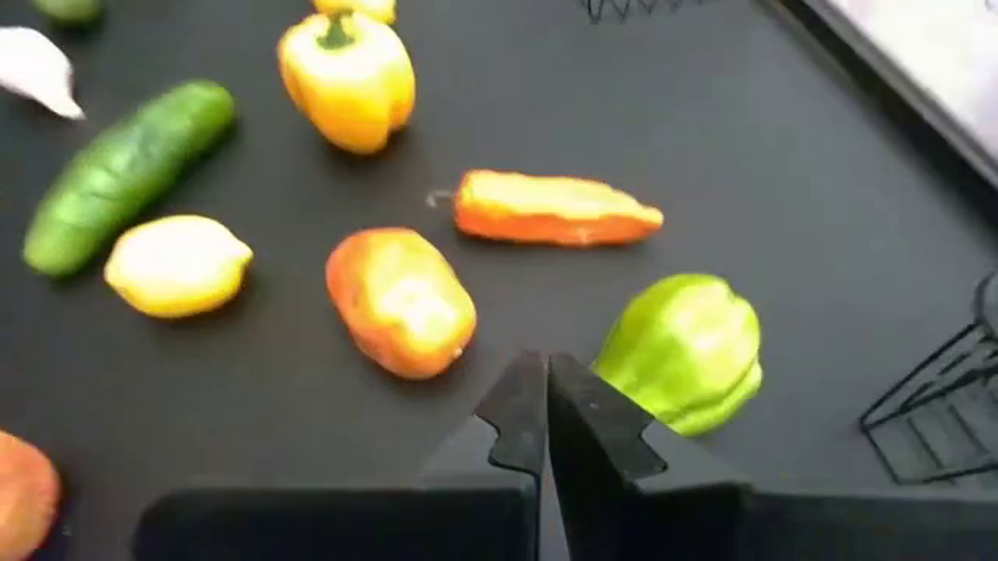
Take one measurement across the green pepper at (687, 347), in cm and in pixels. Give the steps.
Actual size ≈ 6.9 cm
Edge pixels: (628, 303), (753, 397)
Apparent size = √((753 - 628)² + (397 - 303)²) = 156 px
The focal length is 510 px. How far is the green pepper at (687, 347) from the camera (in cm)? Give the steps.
Distance = focal length · actual size / apparent size = 510 · 6.9 / 156 = 22.6 cm
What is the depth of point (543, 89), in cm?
38.6
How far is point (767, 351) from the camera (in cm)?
28.1
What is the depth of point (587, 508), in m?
0.07
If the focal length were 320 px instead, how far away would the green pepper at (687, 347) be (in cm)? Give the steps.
Distance = focal length · actual size / apparent size = 320 · 6.9 / 156 = 14.2 cm
